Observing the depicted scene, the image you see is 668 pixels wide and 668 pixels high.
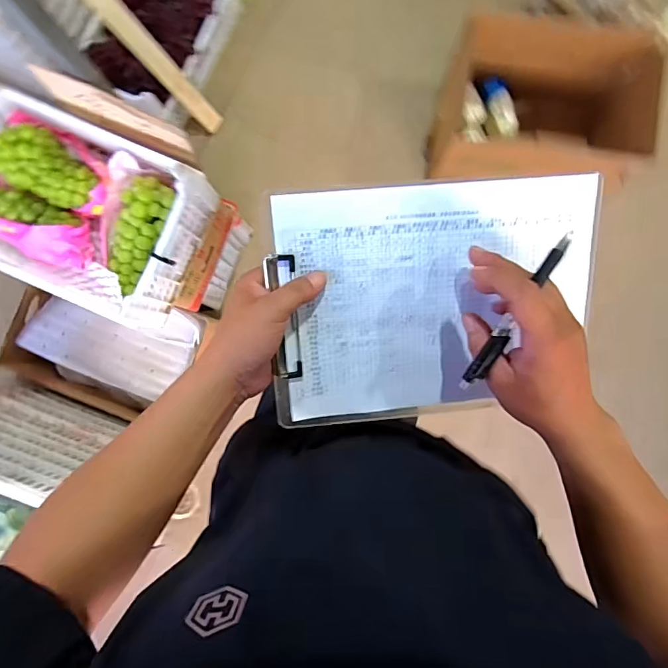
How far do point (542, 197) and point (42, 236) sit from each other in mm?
890

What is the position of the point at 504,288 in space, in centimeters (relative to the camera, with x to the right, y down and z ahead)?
(12.9, -3.4, 34.3)

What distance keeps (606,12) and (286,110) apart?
926 mm

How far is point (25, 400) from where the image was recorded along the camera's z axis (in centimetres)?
109.3

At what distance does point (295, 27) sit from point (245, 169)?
1.605 ft

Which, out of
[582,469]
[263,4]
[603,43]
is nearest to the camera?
[582,469]

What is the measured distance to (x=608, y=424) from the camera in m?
0.363

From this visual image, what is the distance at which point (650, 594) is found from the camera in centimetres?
35.0

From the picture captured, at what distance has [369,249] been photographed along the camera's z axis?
1.326 feet

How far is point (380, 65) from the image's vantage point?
55.08 inches

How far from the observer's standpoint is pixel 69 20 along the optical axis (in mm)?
1282

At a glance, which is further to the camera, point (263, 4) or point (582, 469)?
point (263, 4)

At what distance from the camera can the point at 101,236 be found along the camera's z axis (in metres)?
0.913

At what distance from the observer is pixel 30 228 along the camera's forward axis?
2.902 feet

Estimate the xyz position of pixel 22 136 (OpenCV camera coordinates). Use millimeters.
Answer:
(-598, -380, 872)

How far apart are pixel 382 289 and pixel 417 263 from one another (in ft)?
0.127

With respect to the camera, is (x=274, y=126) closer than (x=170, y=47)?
No

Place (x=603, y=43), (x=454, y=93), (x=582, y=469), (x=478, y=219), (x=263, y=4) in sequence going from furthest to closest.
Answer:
(x=263, y=4), (x=603, y=43), (x=454, y=93), (x=478, y=219), (x=582, y=469)

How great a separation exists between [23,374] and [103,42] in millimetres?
962

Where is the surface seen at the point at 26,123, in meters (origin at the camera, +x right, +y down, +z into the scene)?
(-0.618, -0.422, 0.911)

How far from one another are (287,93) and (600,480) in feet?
4.666

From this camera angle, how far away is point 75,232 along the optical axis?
90.0cm

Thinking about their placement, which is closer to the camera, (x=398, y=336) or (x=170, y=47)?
(x=398, y=336)
